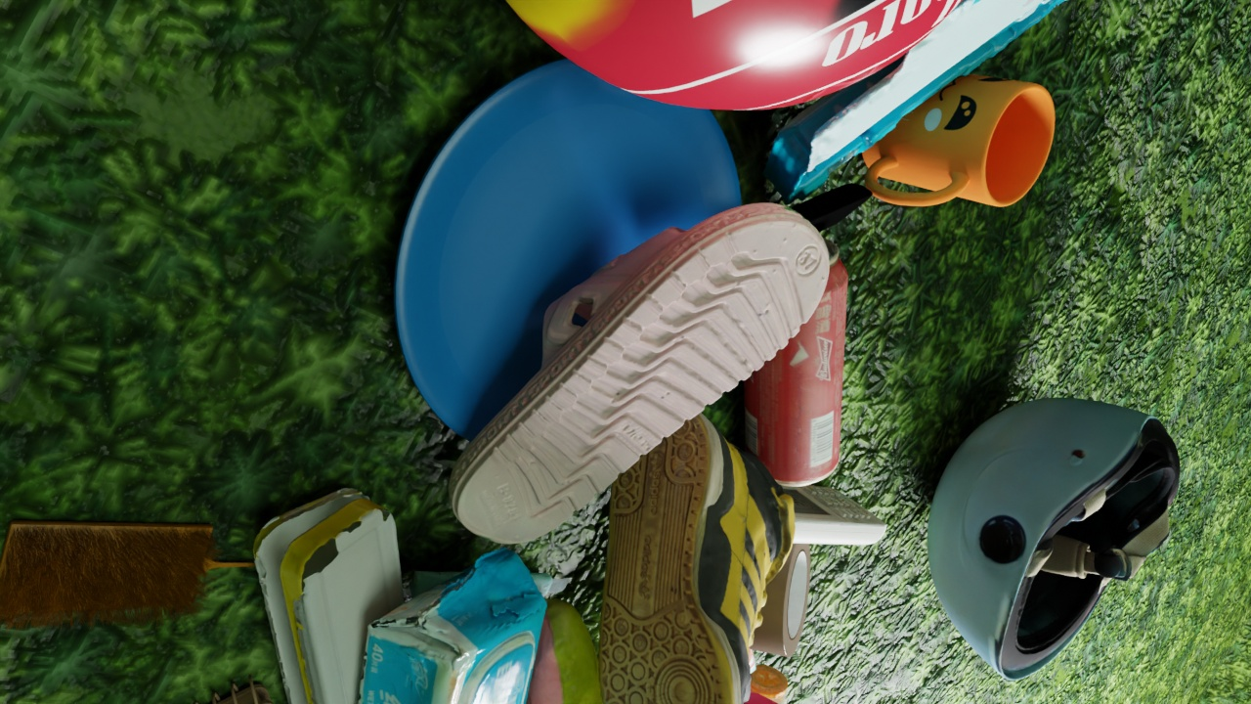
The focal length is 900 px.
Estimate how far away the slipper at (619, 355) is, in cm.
47.8
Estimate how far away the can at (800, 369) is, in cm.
60.7
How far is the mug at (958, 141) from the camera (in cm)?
59.5
